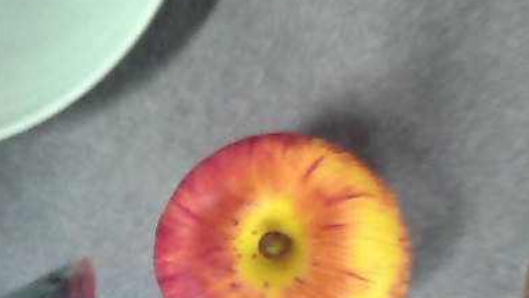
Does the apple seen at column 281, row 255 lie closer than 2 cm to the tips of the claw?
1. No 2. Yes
1. No

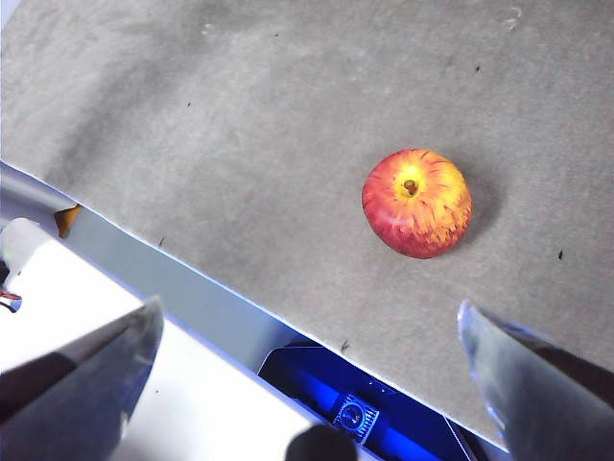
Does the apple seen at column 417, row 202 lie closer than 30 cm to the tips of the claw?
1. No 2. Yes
2. Yes

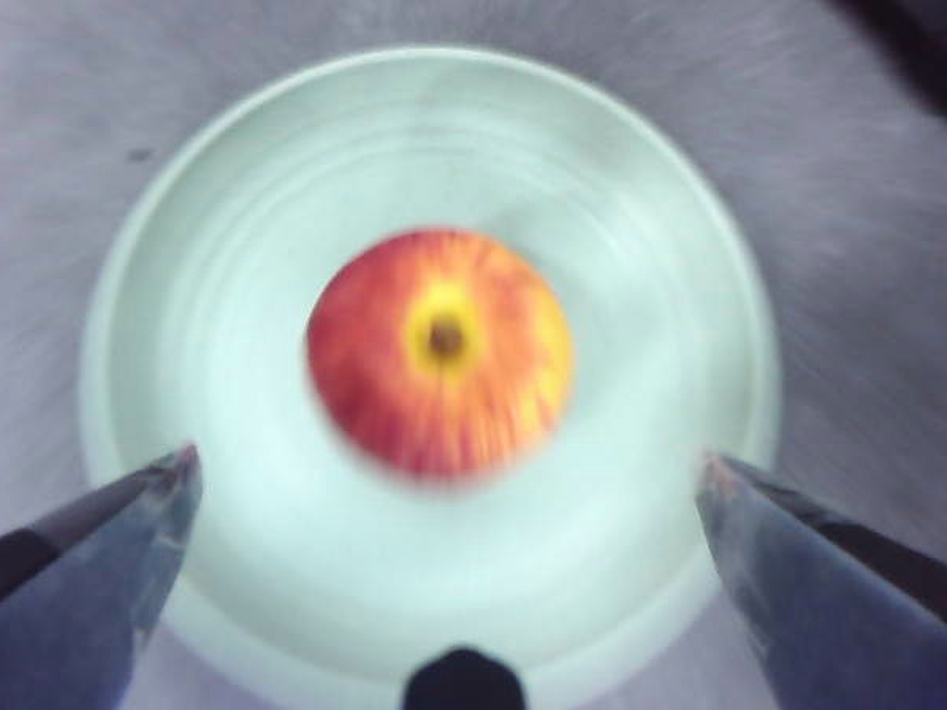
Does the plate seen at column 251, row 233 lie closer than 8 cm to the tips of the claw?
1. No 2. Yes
1. No

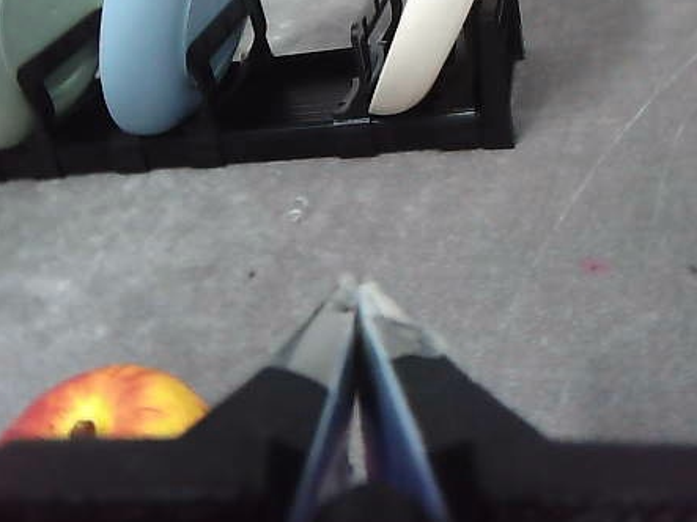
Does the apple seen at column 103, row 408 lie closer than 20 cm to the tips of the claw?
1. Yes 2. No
1. Yes

